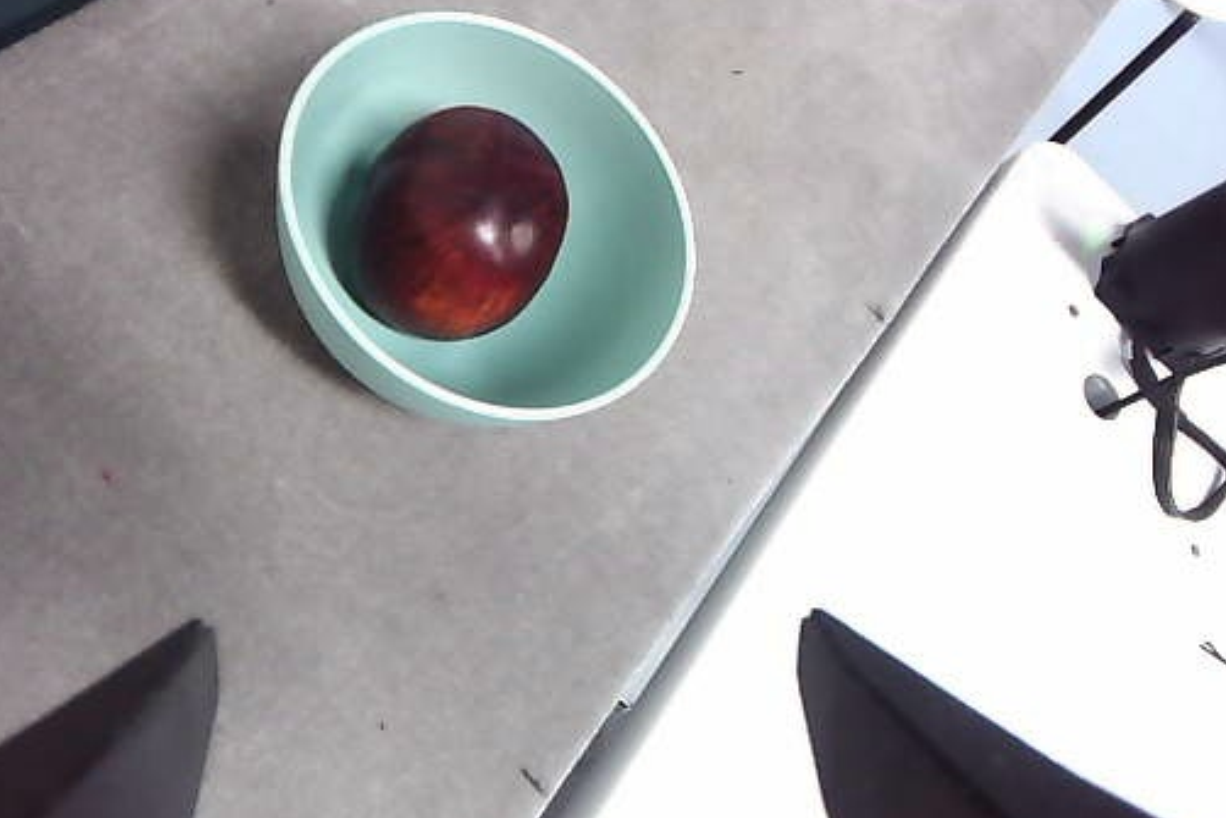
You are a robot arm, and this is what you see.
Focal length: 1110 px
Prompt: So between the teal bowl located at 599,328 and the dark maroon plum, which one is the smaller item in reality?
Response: dark maroon plum

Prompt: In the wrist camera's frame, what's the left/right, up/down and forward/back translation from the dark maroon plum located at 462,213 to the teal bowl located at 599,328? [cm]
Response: 3.9 right, 2.8 down, 4.2 forward

